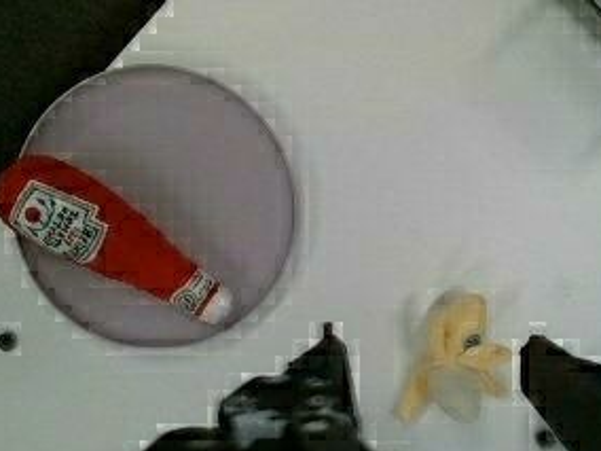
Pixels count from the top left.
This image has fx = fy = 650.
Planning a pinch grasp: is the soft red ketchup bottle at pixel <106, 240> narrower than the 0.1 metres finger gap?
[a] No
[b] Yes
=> b
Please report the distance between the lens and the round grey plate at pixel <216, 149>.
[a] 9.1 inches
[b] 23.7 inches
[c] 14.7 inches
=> b
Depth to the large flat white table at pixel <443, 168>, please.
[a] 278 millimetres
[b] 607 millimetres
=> b
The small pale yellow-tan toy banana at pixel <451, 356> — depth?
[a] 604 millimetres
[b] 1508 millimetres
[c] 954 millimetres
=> a
